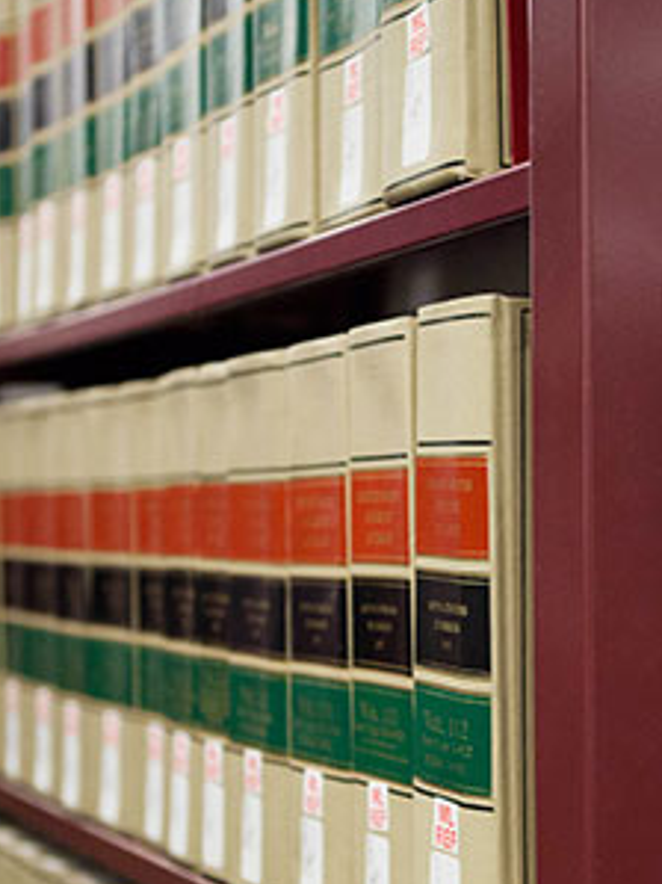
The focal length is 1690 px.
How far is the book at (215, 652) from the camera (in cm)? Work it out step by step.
Edge pixels: (215, 366), (212, 877)
Actual size ≈ 35.7 cm
Size in pixels = √((215 - 212)² + (877 - 366)²) = 511 px
Depth = focal length × actual size / size in pixels = 1690 × 35.7 / 511 = 118.1 cm
